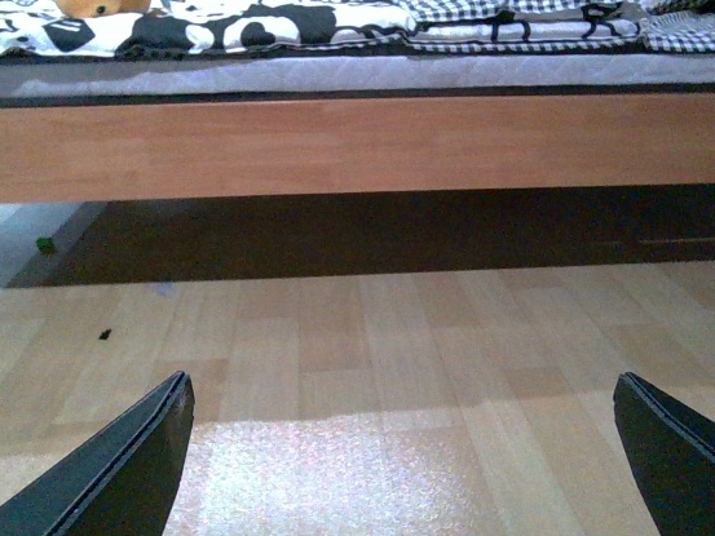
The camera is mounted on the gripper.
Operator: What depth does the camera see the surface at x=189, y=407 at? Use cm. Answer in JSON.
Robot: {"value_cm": 9.9}
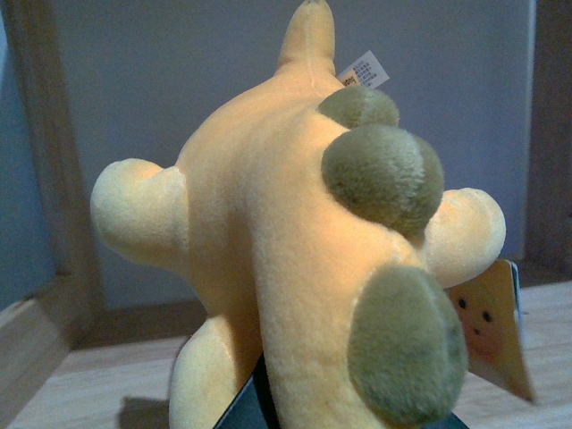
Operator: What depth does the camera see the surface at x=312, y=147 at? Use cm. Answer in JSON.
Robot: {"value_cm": 7.2}
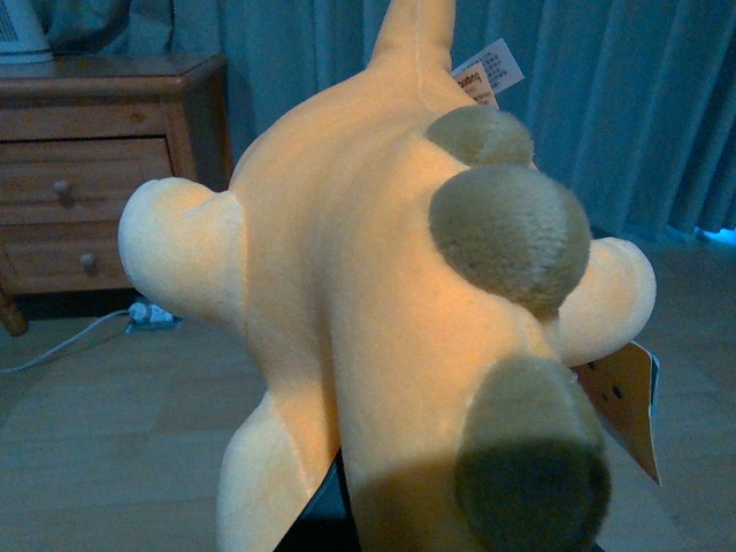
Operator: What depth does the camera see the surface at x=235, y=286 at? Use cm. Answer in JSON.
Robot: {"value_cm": 12.1}
